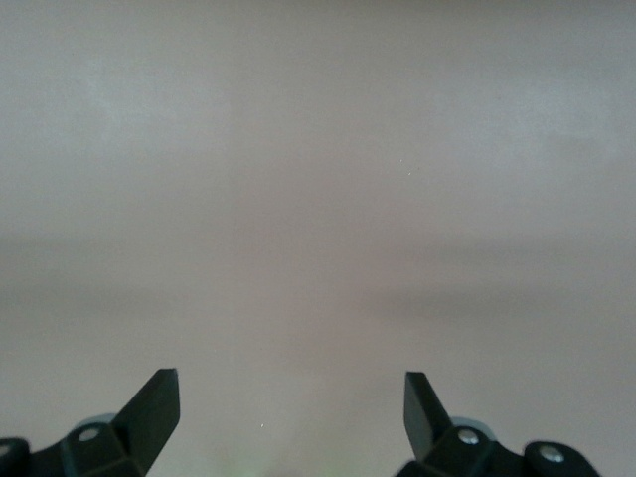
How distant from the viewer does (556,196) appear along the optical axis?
577 millimetres

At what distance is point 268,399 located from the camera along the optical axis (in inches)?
24.88

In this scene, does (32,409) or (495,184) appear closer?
(495,184)

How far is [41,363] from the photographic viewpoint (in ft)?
1.99

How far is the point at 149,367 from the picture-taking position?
0.61m

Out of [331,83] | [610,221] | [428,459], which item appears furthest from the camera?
[610,221]

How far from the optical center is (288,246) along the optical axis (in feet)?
1.91

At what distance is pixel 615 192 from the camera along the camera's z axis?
0.58 meters

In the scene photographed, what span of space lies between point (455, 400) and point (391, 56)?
21.69 inches

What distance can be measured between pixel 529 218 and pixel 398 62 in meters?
0.30

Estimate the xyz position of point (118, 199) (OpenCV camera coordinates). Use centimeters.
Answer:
(-29.6, -6.0, 56.1)

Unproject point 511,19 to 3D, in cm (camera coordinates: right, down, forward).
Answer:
(26.4, -30.6, 52.7)

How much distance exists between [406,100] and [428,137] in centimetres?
6.1

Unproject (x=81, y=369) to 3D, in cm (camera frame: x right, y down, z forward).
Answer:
(-38.3, 20.8, 61.2)

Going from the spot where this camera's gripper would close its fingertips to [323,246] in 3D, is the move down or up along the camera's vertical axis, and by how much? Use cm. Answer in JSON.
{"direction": "up", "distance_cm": 4.9}

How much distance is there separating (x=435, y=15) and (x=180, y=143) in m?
0.40

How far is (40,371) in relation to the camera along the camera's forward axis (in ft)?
2.00

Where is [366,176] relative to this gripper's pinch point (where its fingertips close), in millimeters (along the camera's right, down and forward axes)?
(78, -153, 401)

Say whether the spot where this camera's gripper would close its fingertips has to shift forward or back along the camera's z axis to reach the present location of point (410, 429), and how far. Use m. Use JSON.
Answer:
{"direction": "back", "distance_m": 0.027}

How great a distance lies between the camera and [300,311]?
0.60 meters

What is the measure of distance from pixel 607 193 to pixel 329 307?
0.46 meters

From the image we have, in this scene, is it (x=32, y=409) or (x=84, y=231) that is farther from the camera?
(x=32, y=409)

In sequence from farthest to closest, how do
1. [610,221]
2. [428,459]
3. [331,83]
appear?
1. [610,221]
2. [331,83]
3. [428,459]

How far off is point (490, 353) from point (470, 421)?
13.0 cm

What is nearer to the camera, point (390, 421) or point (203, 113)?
point (203, 113)

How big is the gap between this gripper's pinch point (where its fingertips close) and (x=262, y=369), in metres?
0.49

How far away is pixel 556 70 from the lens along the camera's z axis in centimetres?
54.2
